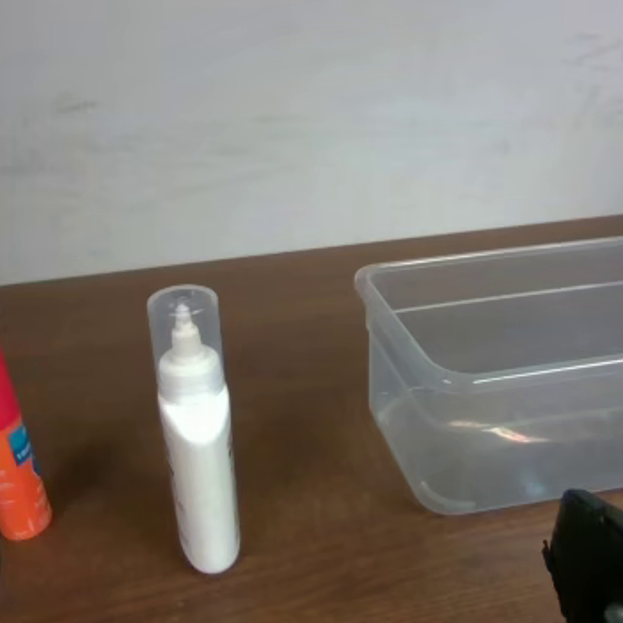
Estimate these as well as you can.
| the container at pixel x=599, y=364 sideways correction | right: 5.9 in |
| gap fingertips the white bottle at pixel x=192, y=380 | 5.8 in |
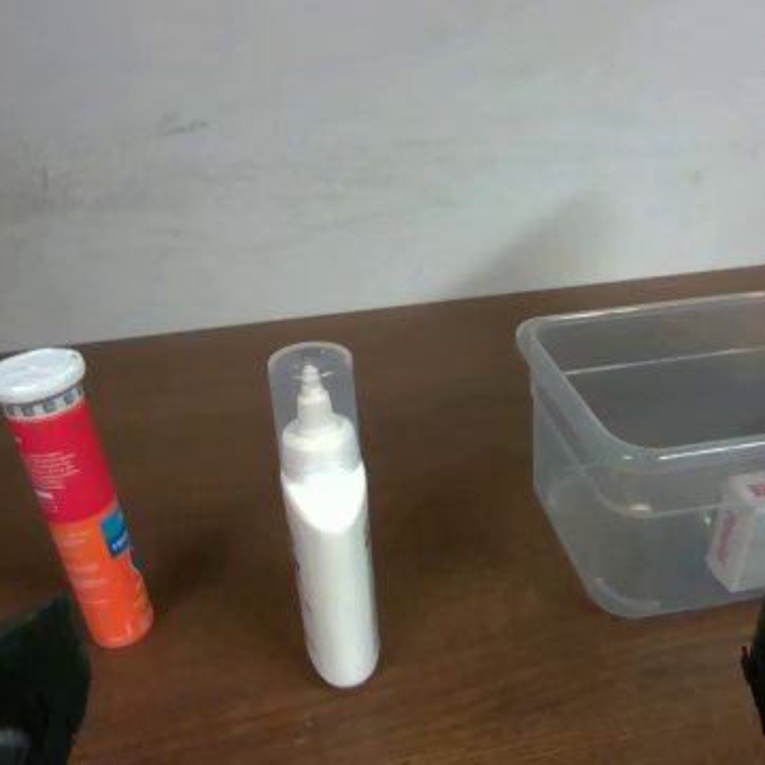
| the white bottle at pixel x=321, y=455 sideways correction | left: 1.4 in |
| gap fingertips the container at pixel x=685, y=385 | 13.3 in |
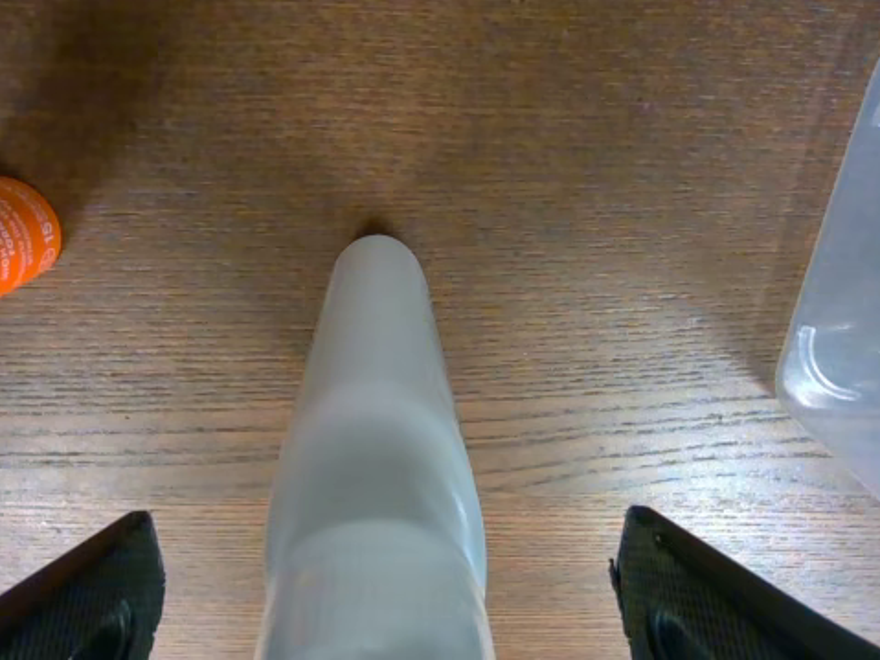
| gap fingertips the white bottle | 0.8 in |
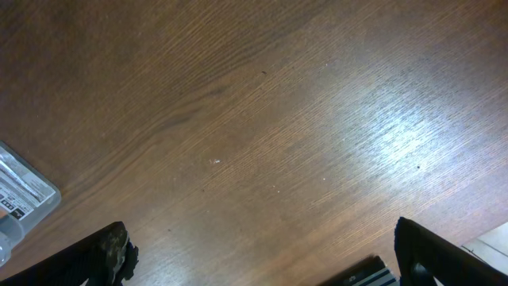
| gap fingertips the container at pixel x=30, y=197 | 12.0 in |
